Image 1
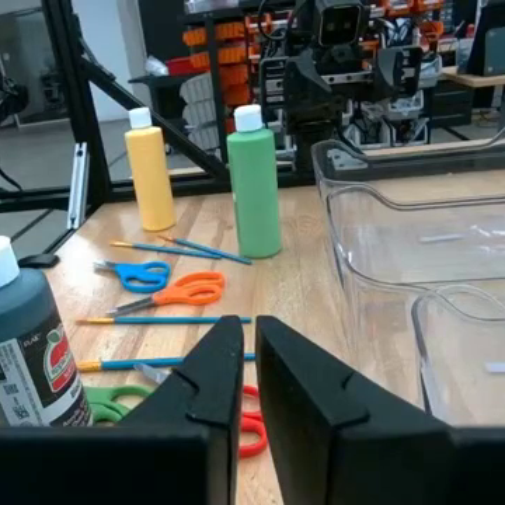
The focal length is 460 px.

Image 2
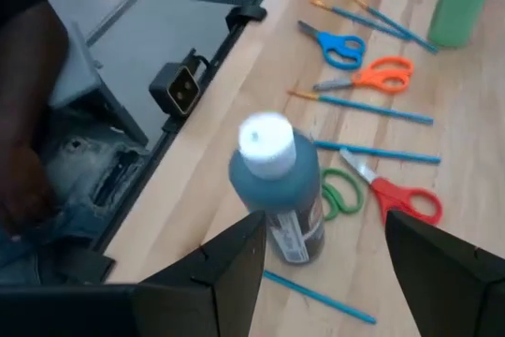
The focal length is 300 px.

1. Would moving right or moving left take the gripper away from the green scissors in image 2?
left
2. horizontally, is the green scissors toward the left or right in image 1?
left
